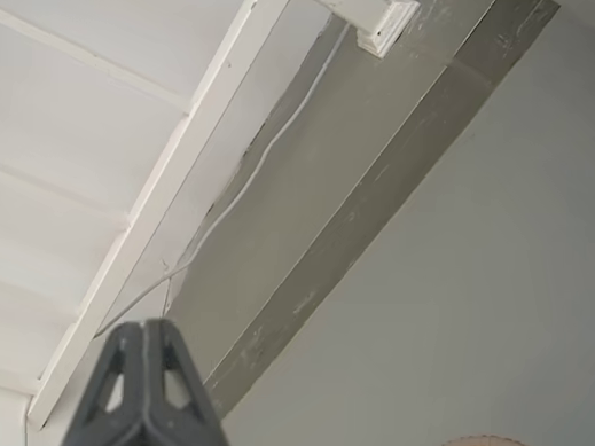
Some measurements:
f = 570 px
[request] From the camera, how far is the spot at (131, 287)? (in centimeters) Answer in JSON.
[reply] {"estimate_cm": 106.4}
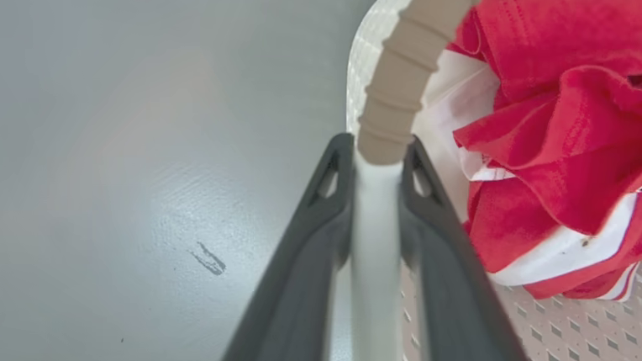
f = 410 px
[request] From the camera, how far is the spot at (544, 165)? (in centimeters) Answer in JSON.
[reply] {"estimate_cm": 15.4}
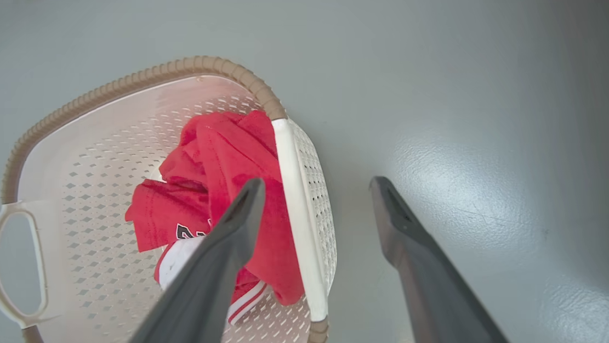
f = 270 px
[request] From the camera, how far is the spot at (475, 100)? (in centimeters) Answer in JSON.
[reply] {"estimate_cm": 24.8}
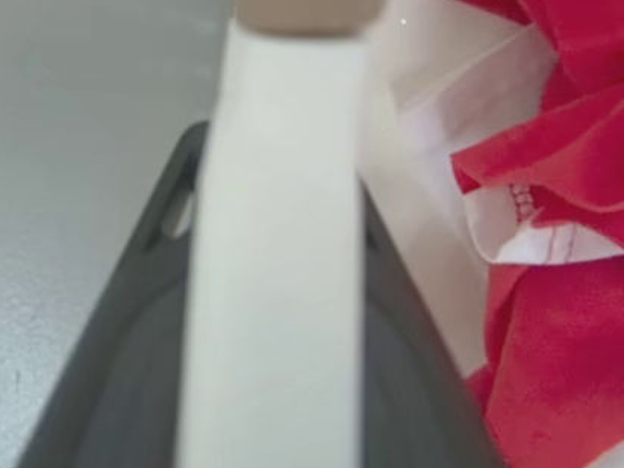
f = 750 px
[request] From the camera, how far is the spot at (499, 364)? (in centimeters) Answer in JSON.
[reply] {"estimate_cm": 17.8}
